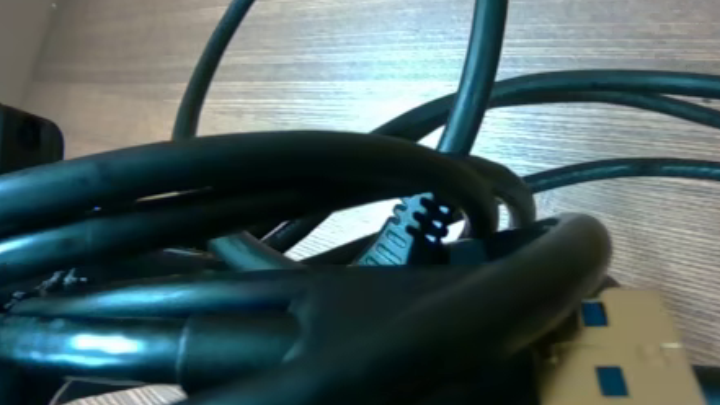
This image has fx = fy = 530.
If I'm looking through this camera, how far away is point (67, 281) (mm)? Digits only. 81
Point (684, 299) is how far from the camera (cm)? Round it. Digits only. 22
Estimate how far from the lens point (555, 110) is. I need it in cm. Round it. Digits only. 27
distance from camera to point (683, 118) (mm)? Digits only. 225
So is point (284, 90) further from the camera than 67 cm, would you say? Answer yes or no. no
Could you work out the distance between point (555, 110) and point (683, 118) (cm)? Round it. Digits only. 6
